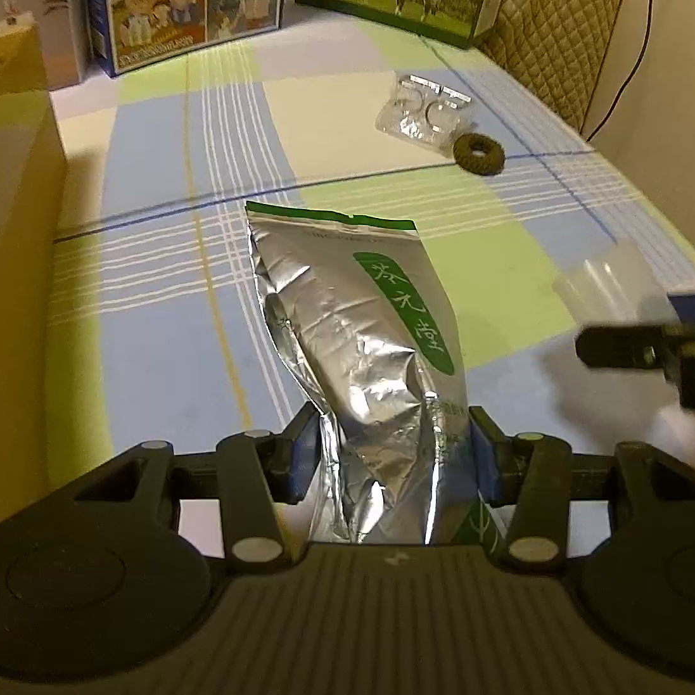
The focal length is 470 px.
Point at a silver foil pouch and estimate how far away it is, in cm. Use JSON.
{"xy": [353, 300], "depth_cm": 14.8}
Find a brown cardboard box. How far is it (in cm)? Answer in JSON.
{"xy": [2, 163], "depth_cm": 17.2}
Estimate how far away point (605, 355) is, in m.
0.17
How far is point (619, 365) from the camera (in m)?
0.17
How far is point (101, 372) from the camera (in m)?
0.22
